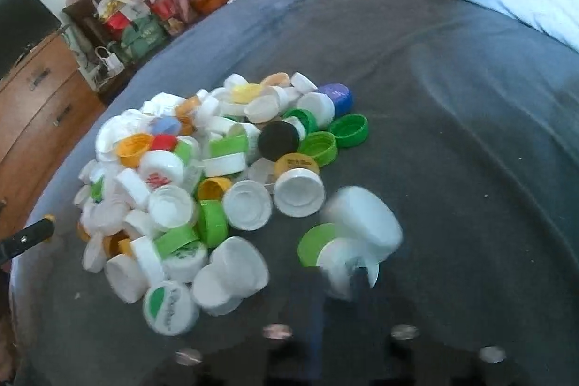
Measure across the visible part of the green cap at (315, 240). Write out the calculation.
Physical span ≈ 2.5 cm
Opposite edges: (300, 263), (328, 222)
Span in the image = √((328 - 300)² + (263 - 222)²) = 50 px
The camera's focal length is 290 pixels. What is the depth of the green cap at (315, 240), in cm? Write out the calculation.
Depth = focal length × physical span / span in the image = 290 × 2.5 / 50 = 14.5 cm
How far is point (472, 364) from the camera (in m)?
0.064
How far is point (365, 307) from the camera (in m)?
0.096
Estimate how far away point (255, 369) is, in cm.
6.5
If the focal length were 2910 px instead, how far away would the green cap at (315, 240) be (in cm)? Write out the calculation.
Depth = focal length × physical span / span in the image = 2910 × 2.5 / 50 = 145.5 cm
